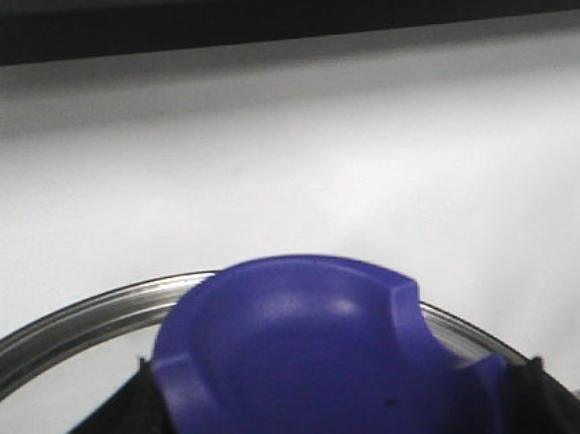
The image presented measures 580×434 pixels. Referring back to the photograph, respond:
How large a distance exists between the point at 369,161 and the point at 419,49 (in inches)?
2.46

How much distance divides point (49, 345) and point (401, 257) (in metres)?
0.24

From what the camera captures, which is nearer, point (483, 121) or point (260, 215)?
point (260, 215)

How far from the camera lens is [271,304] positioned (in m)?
0.13

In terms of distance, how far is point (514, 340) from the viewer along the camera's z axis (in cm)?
44.3

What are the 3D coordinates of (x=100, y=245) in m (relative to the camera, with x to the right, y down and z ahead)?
(-0.087, 0.013, 0.315)

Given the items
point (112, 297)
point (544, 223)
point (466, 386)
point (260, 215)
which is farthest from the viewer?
point (544, 223)

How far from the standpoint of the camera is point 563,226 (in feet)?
1.37

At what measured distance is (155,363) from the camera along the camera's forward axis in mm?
106

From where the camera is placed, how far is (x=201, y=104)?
30.5 cm

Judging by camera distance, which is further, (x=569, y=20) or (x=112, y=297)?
(x=569, y=20)

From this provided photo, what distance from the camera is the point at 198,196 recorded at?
322 mm

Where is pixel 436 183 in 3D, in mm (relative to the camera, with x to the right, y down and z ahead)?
(83, -19, 368)

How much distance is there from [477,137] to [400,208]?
0.193ft

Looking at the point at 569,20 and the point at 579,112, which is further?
the point at 579,112

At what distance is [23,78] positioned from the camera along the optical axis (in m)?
0.28

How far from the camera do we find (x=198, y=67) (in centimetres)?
29.7

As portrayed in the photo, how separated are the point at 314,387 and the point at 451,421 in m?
0.03

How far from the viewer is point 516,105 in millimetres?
364

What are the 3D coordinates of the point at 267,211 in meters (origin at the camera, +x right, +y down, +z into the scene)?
(-0.011, -0.003, 0.338)

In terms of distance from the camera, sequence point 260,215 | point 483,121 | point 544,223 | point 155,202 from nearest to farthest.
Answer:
point 155,202, point 260,215, point 483,121, point 544,223

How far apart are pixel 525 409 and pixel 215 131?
0.24 meters

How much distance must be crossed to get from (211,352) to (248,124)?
210 millimetres
